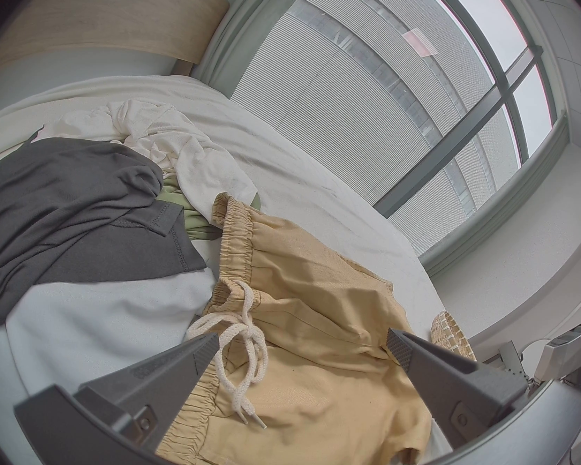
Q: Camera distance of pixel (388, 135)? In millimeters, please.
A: It's about 1060 mm away.
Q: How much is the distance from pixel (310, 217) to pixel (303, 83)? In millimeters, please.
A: Around 975 mm.
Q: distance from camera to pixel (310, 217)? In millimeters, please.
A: Somewhere near 422 mm.
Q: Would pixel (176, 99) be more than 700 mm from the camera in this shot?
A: nope
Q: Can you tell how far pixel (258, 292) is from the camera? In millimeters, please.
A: Approximately 154 mm.
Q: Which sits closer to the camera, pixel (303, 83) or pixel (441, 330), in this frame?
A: Pixel (441, 330) is nearer.
